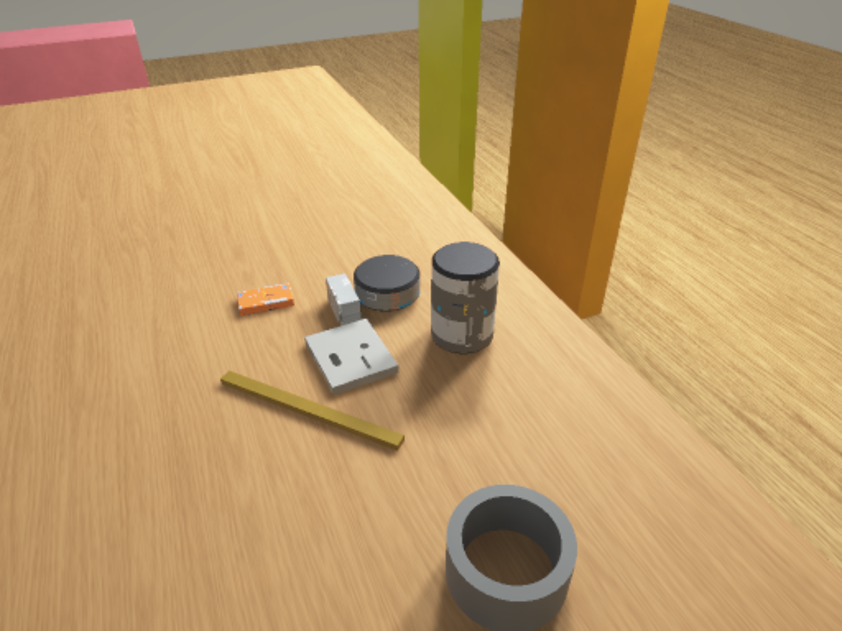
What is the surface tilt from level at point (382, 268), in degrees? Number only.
0
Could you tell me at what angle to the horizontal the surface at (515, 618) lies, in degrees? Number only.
90
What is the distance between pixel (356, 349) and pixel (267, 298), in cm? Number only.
16
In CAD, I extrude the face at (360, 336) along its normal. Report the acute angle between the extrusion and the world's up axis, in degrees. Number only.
1
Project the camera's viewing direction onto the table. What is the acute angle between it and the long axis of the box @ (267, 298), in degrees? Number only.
72
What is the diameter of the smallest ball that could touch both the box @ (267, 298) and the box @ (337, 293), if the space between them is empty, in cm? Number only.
4
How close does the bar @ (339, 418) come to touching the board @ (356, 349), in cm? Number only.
2
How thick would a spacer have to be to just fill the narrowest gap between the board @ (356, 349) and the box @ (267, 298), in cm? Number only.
8
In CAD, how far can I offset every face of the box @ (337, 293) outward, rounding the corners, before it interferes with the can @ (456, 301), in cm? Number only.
9
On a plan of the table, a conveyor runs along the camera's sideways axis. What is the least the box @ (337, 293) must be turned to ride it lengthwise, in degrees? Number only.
69
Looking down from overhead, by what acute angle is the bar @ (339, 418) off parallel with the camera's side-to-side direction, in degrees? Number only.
26
